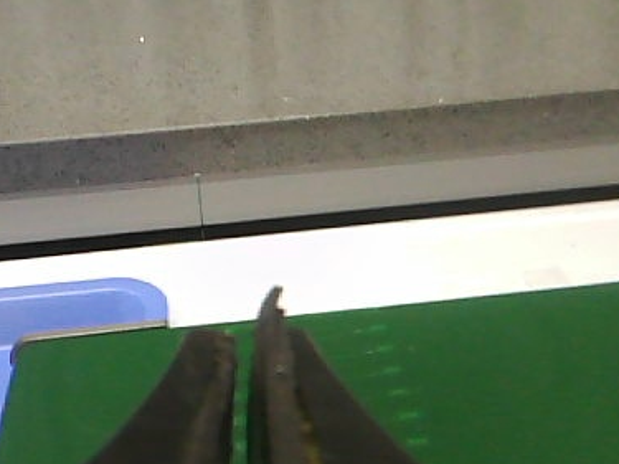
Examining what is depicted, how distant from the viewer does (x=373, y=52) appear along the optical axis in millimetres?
677

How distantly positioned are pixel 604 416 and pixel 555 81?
1.006 ft

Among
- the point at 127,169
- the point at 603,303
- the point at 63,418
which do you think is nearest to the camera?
the point at 63,418

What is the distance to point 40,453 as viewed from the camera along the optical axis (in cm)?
34.7

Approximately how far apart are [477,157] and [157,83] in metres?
0.252

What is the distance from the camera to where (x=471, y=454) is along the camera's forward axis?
1.156ft

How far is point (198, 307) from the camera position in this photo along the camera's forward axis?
1.786 ft

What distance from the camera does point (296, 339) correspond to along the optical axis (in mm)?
114

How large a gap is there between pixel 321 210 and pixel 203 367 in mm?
514

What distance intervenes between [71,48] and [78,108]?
0.442 feet

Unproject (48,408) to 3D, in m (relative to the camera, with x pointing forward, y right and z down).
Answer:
(0.369, -0.120, 0.081)

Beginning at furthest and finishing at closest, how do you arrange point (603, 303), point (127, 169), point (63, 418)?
point (127, 169)
point (603, 303)
point (63, 418)

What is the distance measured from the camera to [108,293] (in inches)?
20.00

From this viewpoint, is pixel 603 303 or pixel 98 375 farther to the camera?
pixel 603 303

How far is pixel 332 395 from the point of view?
0.097m

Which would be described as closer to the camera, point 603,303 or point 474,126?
point 603,303

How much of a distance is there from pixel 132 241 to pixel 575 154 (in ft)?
1.110

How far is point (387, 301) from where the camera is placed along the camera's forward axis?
544 millimetres

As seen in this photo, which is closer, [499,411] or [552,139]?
[499,411]

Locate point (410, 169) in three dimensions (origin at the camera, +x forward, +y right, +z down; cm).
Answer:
(60.3, 7.4, -4.6)

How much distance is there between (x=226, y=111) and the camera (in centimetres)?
58.0

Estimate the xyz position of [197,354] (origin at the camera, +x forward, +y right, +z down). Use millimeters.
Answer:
(108, -15, 16)

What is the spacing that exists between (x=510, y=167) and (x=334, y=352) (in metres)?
0.273
